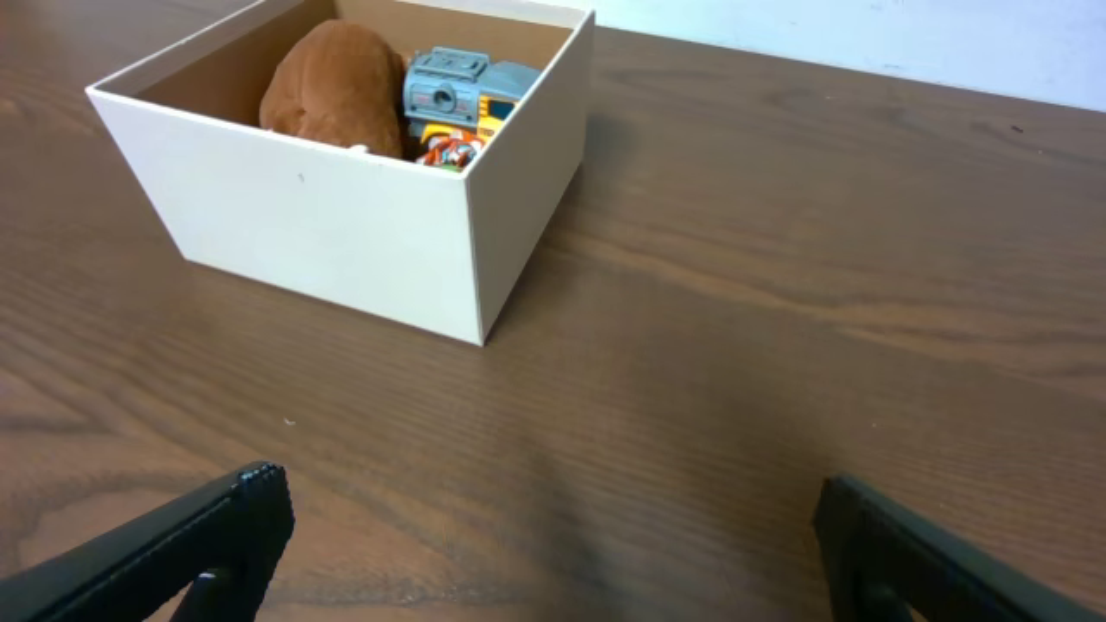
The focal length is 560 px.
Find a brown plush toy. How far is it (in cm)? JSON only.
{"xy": [332, 97], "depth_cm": 31.0}
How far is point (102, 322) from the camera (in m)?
0.287
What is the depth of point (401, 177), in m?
0.214
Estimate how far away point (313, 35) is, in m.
0.331
